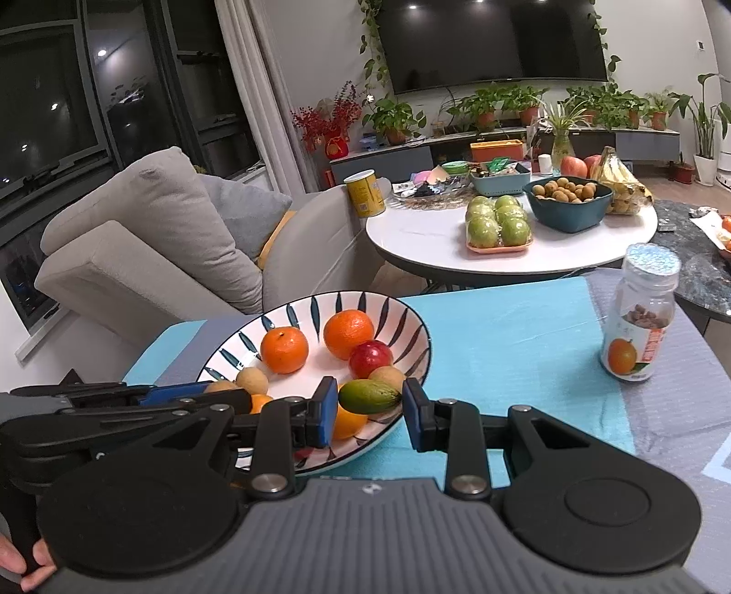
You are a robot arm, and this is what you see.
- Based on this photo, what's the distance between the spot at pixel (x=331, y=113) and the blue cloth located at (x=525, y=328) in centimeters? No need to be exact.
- 233 centimetres
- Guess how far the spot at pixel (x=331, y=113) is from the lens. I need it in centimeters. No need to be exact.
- 211 centimetres
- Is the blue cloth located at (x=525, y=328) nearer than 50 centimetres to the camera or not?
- yes
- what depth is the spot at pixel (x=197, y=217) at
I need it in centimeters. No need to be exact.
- 50 centimetres
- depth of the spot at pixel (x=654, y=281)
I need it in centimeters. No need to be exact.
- 14 centimetres
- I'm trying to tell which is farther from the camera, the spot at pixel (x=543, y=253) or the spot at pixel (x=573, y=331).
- the spot at pixel (x=543, y=253)
